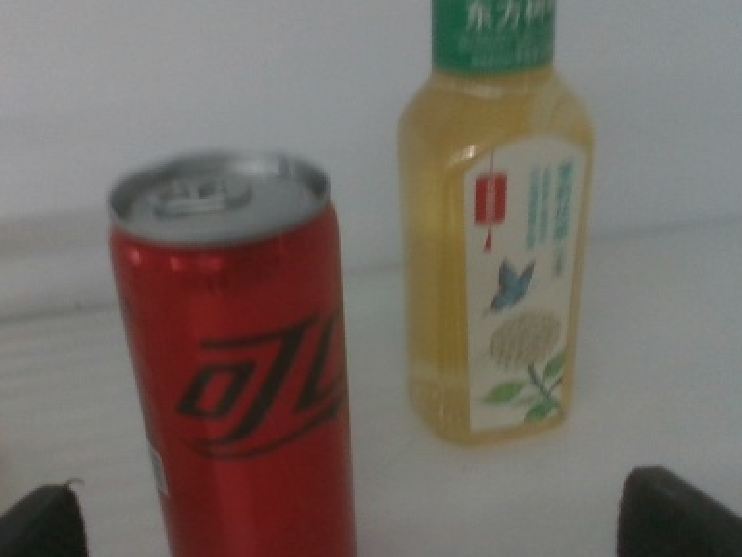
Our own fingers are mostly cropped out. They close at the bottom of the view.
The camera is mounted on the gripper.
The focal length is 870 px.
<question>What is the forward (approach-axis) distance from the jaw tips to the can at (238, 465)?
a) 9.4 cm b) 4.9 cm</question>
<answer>a</answer>
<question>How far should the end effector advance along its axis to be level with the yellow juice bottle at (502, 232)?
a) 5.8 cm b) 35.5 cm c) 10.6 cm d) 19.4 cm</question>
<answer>d</answer>
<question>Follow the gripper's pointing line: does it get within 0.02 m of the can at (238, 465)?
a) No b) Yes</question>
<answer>a</answer>
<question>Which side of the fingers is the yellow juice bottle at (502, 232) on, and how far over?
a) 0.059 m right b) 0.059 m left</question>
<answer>a</answer>
